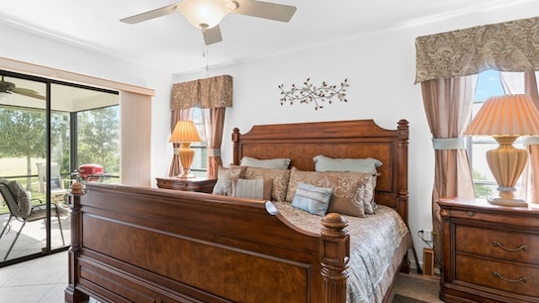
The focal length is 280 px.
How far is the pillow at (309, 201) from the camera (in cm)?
253.9
